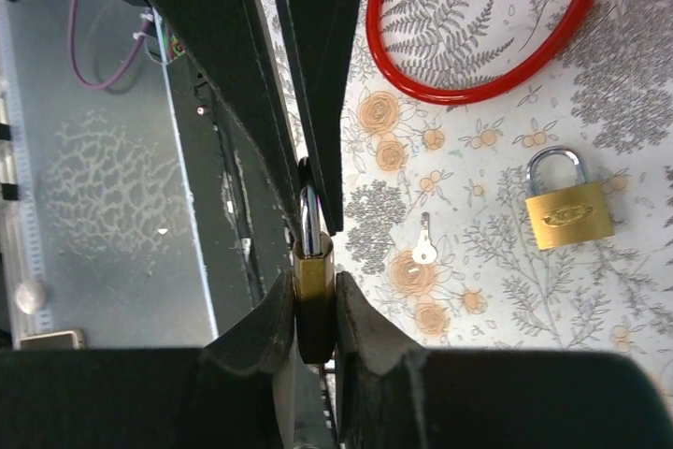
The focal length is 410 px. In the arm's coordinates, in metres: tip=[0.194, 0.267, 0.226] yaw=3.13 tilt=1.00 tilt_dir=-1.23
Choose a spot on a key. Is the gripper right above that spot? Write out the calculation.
Key: at (424, 252)
Going straight down, the gripper lands at: (443, 259)
Gap right in the image ≈ -0.016 m
Gap up in the image ≈ 0.006 m
Image right, in the arm's axes = (cos(yaw), sin(yaw)) = (cos(3.13), sin(3.13)) = (-1.000, 0.012)
Image up, in the arm's axes = (-sin(yaw), cos(yaw)) = (-0.012, -1.000)
Move = gap right × image right + gap up × image up = -0.016 × (-1.000, 0.012) + 0.006 × (-0.012, -1.000) = (0.016, -0.006) m
Goal = tip + move = (0.194, 0.267) + (0.016, -0.006) = (0.210, 0.261) m
Length of the move = √(0.016² + (-0.006)²) = 0.017 m
Lined up (within 0.02 m)? 0.017 < 0.02, so yes
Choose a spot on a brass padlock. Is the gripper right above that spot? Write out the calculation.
Brass padlock: at (567, 210)
Going straight down, the gripper lands at: (443, 259)
Gap right in the image ≈ 0.091 m
Gap up in the image ≈ 0.035 m
Image right, in the arm's axes = (cos(yaw), sin(yaw)) = (cos(3.13), sin(3.13)) = (-1.000, 0.012)
Image up, in the arm's axes = (-sin(yaw), cos(yaw)) = (-0.012, -1.000)
Move = gap right × image right + gap up × image up = 0.091 × (-1.000, 0.012) + 0.035 × (-0.012, -1.000) = (-0.091, -0.034) m
Goal = tip + move = (0.194, 0.267) + (-0.091, -0.034) = (0.103, 0.233) m
Length of the move = √((-0.091)² + (-0.034)²) = 0.097 m
Lined up (within 0.02 m)? 0.097 ≥ 0.02, so no
